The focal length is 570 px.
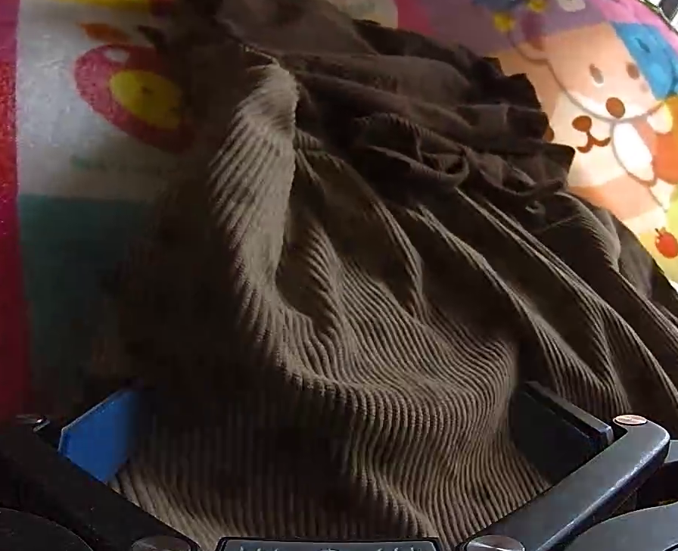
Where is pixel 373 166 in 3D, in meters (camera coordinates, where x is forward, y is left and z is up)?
(0.278, -0.017, 0.054)

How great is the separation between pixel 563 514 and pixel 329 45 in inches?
13.03

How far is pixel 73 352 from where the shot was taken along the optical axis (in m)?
0.156

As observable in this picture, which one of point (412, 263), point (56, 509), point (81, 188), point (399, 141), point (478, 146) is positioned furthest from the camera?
point (478, 146)

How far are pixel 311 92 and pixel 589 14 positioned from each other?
0.405m

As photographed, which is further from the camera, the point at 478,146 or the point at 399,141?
the point at 478,146

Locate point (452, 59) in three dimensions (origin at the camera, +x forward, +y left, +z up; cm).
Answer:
(42.0, -9.1, 17.0)

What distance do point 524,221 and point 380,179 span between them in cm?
9.6

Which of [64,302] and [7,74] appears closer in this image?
[64,302]

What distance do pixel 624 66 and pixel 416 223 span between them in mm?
409

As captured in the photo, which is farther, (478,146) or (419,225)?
(478,146)

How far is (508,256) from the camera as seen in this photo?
0.859ft

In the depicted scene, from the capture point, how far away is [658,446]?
0.081 metres

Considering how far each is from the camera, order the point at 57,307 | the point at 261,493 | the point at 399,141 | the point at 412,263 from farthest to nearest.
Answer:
the point at 399,141
the point at 412,263
the point at 57,307
the point at 261,493

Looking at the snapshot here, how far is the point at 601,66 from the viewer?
50.3cm

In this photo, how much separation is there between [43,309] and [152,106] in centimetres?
14.4

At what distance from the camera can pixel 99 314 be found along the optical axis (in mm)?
171

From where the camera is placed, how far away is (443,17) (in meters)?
0.512

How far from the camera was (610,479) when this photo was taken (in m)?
0.074

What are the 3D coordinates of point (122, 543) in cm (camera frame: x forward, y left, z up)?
(6.3, 2.7, -3.4)

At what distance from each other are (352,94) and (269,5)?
0.098 metres

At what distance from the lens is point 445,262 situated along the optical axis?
0.241m

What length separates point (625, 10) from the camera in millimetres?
545
